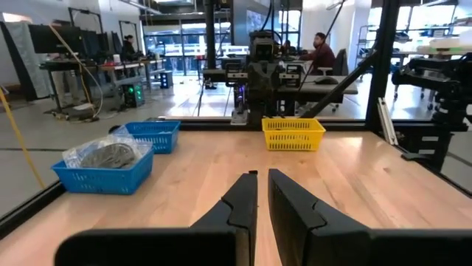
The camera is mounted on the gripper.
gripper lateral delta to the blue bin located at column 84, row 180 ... 28.9 centimetres left.
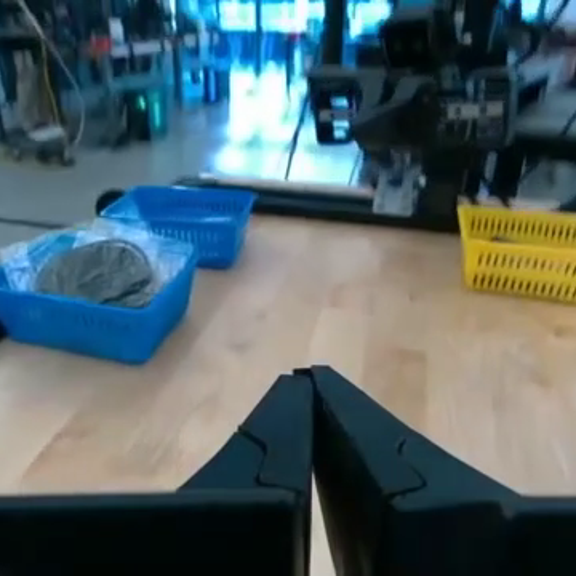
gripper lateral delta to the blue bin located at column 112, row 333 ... 12.3 centimetres left.
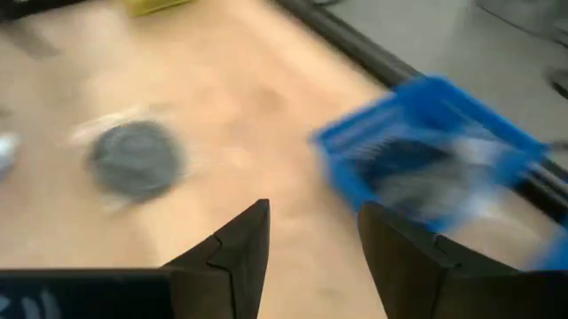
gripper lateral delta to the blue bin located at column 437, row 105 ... 13.4 centimetres right.
